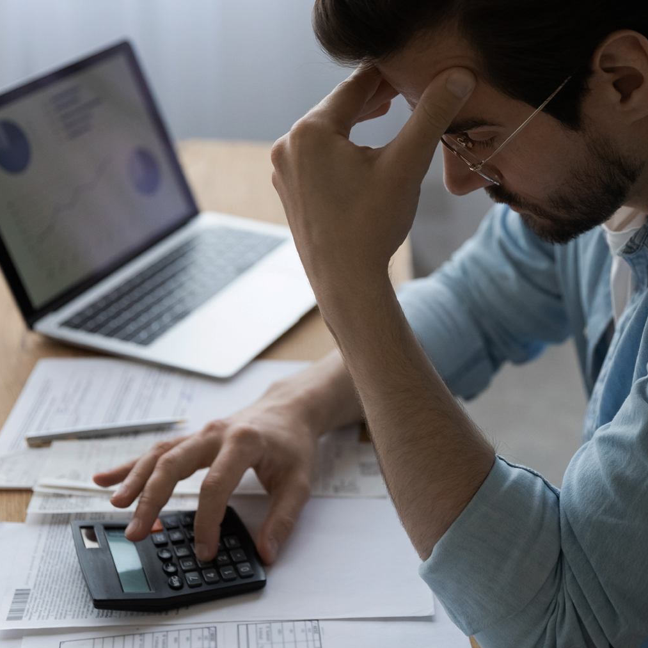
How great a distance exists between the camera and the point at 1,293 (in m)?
1.19

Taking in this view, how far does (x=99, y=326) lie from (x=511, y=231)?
60cm

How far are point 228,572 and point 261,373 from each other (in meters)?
0.35

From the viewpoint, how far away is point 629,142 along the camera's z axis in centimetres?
72

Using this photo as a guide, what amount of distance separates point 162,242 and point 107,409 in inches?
16.9

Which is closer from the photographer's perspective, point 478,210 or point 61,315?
point 61,315

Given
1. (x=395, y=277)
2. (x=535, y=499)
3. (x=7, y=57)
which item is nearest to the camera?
(x=535, y=499)

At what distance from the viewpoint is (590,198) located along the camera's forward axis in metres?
0.77

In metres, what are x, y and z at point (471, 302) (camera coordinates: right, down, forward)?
(0.21, -0.03, 1.09)

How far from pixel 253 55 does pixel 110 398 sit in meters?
1.67

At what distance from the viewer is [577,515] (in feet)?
2.11

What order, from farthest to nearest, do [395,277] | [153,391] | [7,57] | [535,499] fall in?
[7,57] > [395,277] > [153,391] > [535,499]

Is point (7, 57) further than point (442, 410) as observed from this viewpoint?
Yes

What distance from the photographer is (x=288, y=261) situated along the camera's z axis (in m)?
1.24

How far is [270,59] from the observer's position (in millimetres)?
2354

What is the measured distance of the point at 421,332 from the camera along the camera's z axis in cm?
104

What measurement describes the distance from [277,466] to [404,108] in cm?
162

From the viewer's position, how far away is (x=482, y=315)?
1.09 m

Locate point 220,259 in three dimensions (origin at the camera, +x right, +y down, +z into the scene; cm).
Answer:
(-17, -10, 124)

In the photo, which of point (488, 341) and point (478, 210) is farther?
point (478, 210)

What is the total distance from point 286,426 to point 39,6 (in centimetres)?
194

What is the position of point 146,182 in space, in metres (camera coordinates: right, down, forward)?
(-0.29, -0.23, 1.27)

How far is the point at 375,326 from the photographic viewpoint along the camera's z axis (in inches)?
27.8
